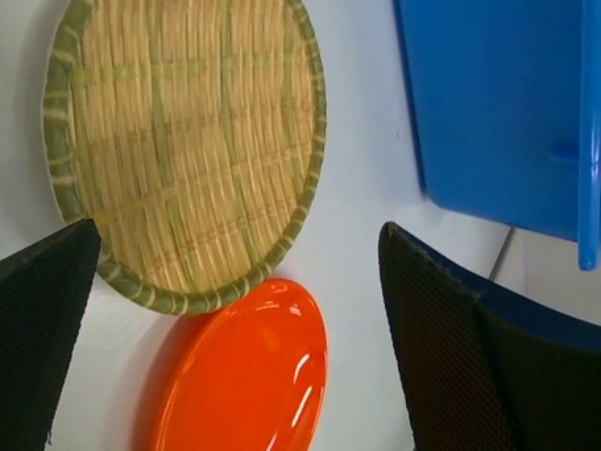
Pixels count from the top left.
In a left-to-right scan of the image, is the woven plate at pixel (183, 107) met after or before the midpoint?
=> before
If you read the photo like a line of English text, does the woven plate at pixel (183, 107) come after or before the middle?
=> before
